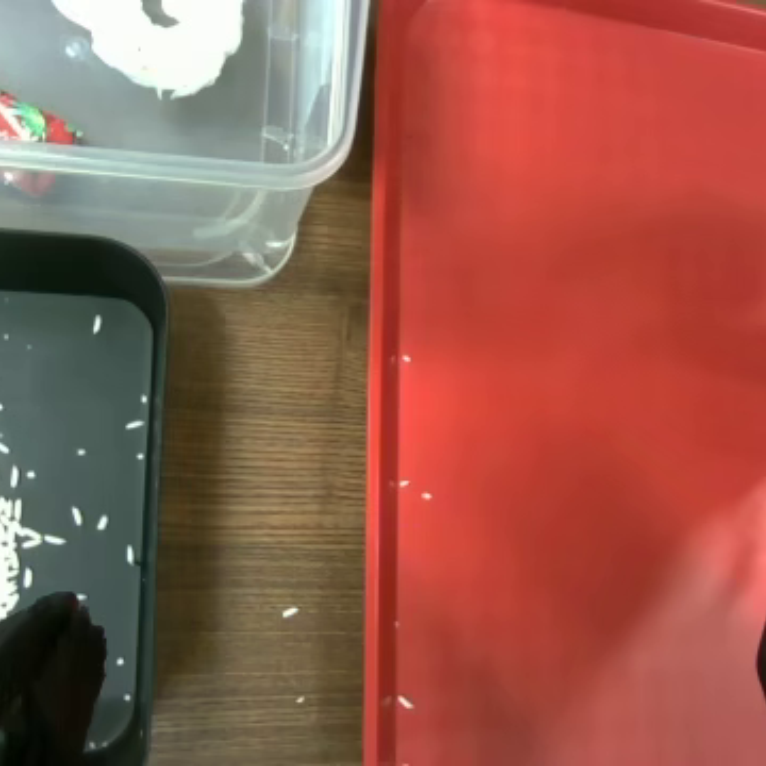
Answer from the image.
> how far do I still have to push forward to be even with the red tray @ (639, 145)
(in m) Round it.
0.29 m in the pointing direction.
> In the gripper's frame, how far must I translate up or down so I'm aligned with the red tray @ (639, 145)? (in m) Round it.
The gripper should go 0.03 m up.
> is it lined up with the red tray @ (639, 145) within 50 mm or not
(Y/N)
N
